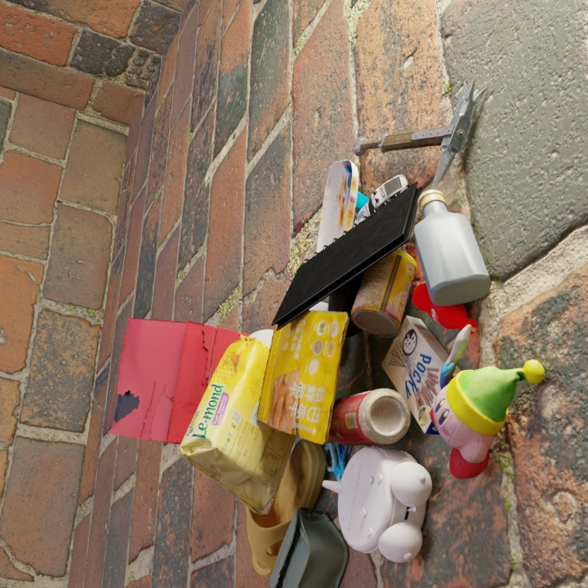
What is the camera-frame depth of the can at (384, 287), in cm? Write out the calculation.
Edge pixels: (398, 248), (370, 334)
True span across the view ≈ 12.0 cm
Span in the image = sqrt((398 - 370)^2 + (334 - 248)^2) = 90 px
Focal length ≈ 750 px
Distance = focal length * true span / span in the image = 750 * 12.0 / 90 = 100.0 cm
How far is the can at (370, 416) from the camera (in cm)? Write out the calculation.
Edge pixels: (331, 416), (411, 416)
True span across the view ≈ 10.3 cm
Span in the image = 411 - 331 = 80 px
Distance = focal length * true span / span in the image = 750 * 10.3 / 80 = 96.6 cm
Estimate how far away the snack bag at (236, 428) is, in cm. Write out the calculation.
Edge pixels: (266, 344), (205, 475)
True span across the view ≈ 21.5 cm
Span in the image = sqrt((266 - 205)^2 + (475 - 344)^2) = 145 px
Distance = focal length * true span / span in the image = 750 * 21.5 / 145 = 111.2 cm
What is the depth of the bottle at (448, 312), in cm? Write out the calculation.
Edge pixels: (412, 294), (476, 328)
True span across the view ≈ 8.8 cm
Span in the image = sqrt((476 - 412)^2 + (328 - 294)^2) = 72 px
Distance = focal length * true span / span in the image = 750 * 8.8 / 72 = 91.7 cm
